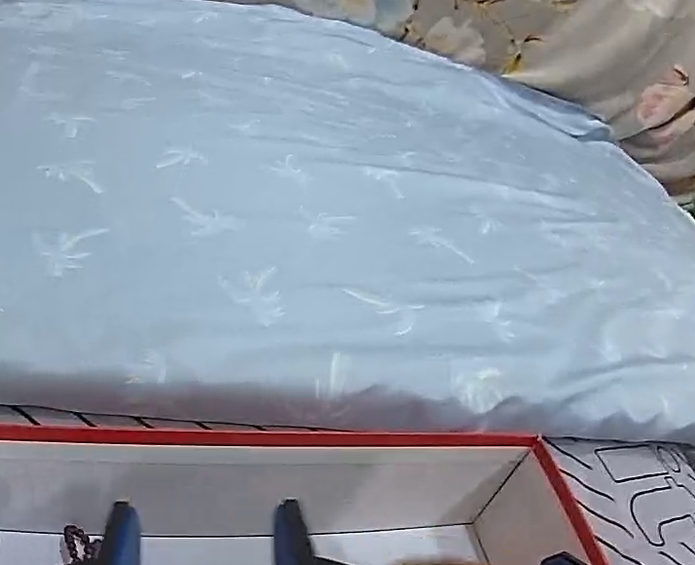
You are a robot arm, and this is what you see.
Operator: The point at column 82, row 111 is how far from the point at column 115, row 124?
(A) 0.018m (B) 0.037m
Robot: B
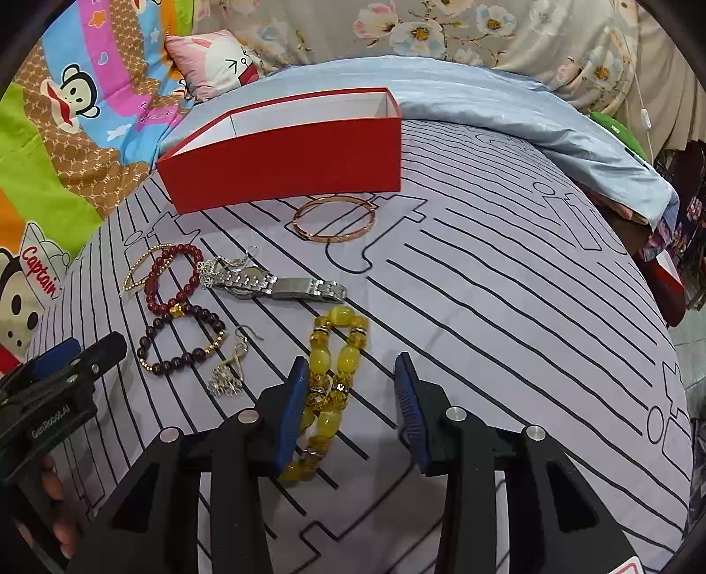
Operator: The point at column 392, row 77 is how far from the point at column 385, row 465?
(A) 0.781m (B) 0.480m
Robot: A
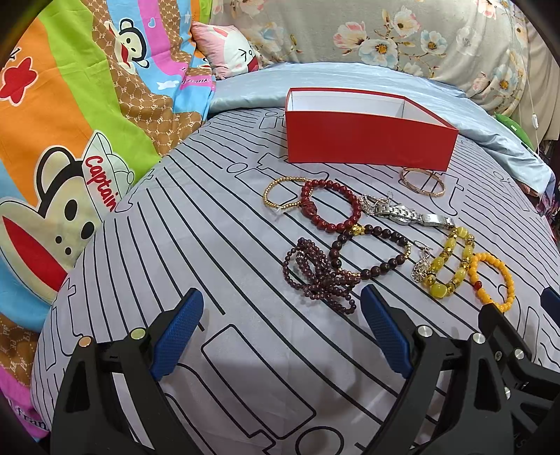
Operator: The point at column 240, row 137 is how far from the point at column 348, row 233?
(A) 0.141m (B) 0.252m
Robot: B
